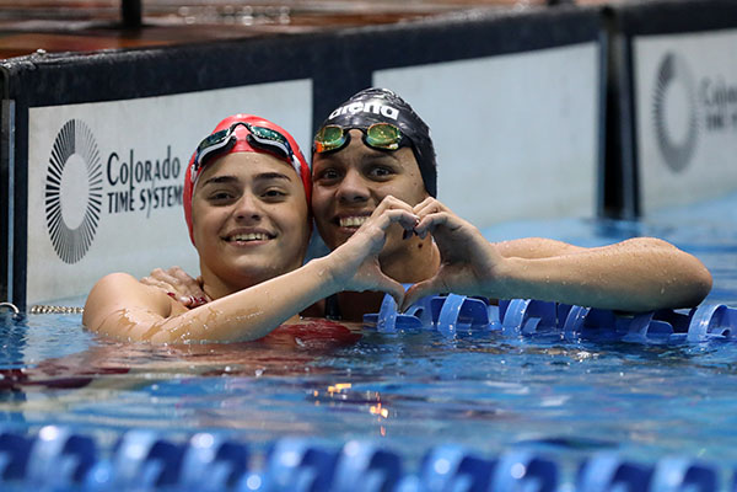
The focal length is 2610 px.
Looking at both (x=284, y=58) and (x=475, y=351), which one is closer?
(x=475, y=351)

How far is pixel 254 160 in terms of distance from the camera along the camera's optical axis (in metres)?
7.51

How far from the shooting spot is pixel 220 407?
18.8ft

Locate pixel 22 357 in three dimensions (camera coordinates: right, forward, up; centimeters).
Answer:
(-90, 680, -29)

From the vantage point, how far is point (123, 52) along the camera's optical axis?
32.6 feet

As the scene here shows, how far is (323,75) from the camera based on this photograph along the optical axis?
12203 mm

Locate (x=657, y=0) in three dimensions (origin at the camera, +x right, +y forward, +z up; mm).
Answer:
(1839, 16609, 1558)

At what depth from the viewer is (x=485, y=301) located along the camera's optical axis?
857 cm

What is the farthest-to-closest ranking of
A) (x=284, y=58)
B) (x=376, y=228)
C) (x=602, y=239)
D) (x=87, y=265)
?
(x=602, y=239), (x=284, y=58), (x=87, y=265), (x=376, y=228)

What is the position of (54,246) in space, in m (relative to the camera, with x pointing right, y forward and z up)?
(-1.10, 9.13, 0.00)

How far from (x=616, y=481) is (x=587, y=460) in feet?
0.45

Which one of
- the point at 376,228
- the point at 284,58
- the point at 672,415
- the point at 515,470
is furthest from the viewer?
the point at 284,58

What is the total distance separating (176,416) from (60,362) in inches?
46.2

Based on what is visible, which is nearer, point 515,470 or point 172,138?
point 515,470

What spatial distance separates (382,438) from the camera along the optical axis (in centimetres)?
518

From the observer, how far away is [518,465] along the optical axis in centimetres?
476

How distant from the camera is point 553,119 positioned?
50.4 feet

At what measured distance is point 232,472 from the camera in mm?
4902

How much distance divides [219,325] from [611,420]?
5.06 ft

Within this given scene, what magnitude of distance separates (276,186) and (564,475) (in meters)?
2.87

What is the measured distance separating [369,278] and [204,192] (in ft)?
2.66

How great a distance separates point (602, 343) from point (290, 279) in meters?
1.17

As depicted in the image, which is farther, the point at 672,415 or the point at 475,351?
the point at 475,351
